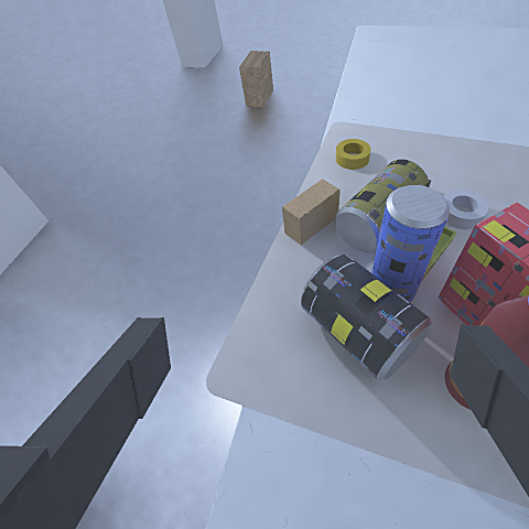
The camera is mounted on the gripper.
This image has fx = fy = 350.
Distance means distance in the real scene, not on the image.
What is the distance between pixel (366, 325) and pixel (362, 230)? 13.9 centimeters.
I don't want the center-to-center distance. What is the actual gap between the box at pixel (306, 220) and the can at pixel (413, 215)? 9.7 centimeters.
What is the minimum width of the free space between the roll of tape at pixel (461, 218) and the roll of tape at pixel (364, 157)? 13.2 centimeters.
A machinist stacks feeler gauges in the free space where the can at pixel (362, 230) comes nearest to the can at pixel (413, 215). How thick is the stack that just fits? 1.6 centimeters.
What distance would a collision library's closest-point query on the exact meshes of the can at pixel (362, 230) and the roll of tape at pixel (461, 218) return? 2.2 centimeters.
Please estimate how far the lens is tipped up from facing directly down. 38°.
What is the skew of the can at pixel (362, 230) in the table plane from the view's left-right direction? 46°.
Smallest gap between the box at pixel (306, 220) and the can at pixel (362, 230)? 1.8 centimeters.
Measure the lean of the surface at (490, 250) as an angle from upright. 0°.
